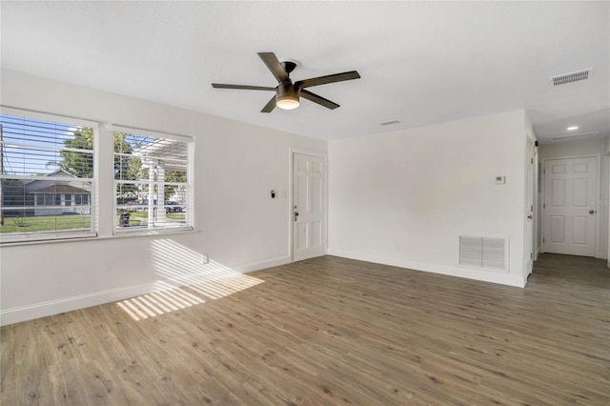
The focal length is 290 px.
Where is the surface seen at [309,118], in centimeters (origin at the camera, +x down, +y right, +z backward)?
(-139, 7, -471)

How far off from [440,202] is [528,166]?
1.39 m

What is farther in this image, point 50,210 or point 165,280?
point 165,280

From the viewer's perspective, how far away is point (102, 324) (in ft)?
9.66

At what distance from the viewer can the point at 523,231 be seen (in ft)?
13.8

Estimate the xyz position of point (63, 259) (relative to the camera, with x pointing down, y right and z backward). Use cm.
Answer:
(64, -275, -324)

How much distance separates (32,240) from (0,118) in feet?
4.26

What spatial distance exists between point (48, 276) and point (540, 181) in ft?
30.4

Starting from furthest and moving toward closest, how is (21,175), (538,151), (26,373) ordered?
(538,151), (21,175), (26,373)

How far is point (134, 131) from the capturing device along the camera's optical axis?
3.74 m

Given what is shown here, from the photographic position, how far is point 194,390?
6.41 ft

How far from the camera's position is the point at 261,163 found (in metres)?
5.23

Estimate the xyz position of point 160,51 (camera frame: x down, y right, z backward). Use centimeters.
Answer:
(-136, -130, -256)

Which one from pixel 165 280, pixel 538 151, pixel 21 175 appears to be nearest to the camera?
pixel 21 175

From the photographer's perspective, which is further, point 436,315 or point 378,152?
point 378,152

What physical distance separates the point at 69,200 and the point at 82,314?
1.30 metres

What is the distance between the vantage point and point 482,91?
351 centimetres

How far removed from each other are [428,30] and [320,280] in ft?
11.6

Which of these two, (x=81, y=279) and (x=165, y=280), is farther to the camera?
(x=165, y=280)

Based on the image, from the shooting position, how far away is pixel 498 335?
2.72m

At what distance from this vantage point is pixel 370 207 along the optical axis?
5891 millimetres

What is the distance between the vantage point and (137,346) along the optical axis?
8.29ft

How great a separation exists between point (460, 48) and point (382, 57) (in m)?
0.66
